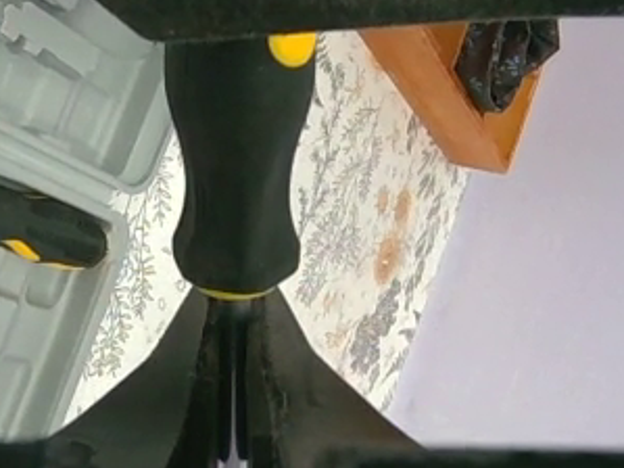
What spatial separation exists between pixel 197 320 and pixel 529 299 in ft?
2.03

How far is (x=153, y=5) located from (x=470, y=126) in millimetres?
535

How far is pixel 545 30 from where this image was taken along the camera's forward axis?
578 mm

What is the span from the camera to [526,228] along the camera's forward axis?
72.3cm

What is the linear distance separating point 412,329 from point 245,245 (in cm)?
61.3

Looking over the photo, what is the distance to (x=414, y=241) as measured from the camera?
2.195 ft

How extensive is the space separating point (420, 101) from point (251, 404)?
51.6 cm

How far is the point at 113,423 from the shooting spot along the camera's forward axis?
0.08m

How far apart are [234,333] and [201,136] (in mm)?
30

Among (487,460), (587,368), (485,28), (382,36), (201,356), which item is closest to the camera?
(487,460)

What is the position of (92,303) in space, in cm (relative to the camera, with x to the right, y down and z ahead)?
(-9.1, 2.9, 33.4)

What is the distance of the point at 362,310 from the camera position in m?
0.62

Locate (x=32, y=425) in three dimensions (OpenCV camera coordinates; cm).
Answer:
(-11.5, 7.9, 33.0)

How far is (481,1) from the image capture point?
0.248 feet

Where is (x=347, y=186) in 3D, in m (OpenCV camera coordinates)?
(0.023, -0.032, 0.551)

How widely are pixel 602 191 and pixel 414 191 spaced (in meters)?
0.17

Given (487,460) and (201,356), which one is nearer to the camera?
(487,460)

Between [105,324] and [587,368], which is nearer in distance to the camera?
[105,324]

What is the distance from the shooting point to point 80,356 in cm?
33.1

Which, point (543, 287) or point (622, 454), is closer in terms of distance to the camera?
point (622, 454)

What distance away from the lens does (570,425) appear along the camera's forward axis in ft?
2.17

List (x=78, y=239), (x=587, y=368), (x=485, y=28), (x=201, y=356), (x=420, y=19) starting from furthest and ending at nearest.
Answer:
1. (x=587, y=368)
2. (x=485, y=28)
3. (x=78, y=239)
4. (x=201, y=356)
5. (x=420, y=19)

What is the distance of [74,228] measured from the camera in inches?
12.04
